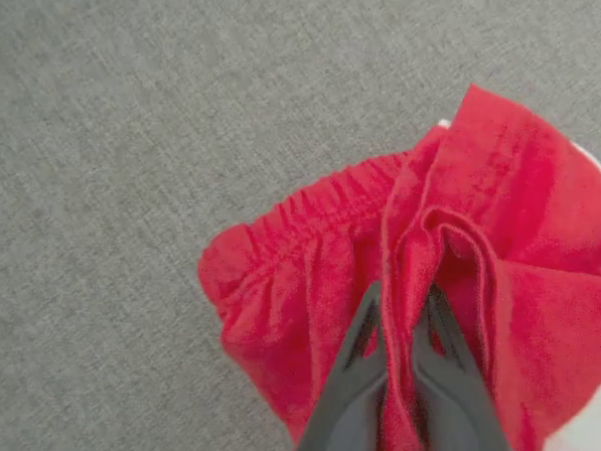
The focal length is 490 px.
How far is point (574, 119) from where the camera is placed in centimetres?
16.7

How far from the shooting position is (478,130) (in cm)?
11.1

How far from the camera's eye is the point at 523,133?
0.363 feet

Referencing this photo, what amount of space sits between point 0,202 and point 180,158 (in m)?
0.050

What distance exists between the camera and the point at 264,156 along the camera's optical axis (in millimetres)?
156

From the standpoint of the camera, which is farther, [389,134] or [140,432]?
[389,134]

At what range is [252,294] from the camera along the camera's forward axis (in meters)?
0.121

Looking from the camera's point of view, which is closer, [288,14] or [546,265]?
[546,265]

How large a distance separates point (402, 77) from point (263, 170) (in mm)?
57

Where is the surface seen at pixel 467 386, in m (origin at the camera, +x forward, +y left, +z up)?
(0.070, -0.025, -0.025)

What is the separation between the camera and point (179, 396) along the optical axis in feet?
0.460

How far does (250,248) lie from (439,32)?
0.107 m

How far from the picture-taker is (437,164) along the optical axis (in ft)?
0.358

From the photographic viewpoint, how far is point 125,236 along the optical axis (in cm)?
15.1

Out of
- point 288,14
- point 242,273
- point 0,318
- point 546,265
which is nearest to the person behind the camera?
point 546,265

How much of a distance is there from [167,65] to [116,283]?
2.66 inches

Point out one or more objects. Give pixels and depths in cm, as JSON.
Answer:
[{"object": "bright red garment", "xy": [566, 293], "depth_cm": 9.5}]

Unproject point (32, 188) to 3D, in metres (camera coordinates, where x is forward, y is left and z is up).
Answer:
(0.156, 0.074, 0.010)
